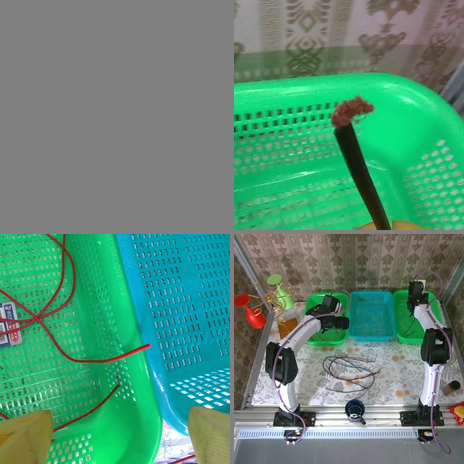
depth from camera for the green basket seen at (x=293, y=88)
Measure in inches. Answer in JSON. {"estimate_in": 8.3}
What's the distance from my viewpoint to point (x=268, y=65)? Measure in inches. Answer in JSON. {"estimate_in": 9.7}
Estimate the distance that separates the green basket seen at (x=293, y=88) and point (x=428, y=140). Measure in inches. Answer in JSON. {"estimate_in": 4.7}
Is the distance from the camera to point (x=320, y=71) smaller than the distance from the camera to point (x=259, y=98)? Answer in JSON. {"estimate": false}
Distance of point (x=287, y=219) from the lens? Measure in inches. Answer in JSON. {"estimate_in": 9.8}
Let me know the depth of point (x=336, y=207). Measure in inches. Answer in JSON. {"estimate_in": 10.3}
Point (x=427, y=141): more than 5 inches from the lens or not? Answer in JSON. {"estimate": true}
I want to know how far point (x=428, y=140) is from the camera. Measure in inches. Answer in JSON. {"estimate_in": 9.5}
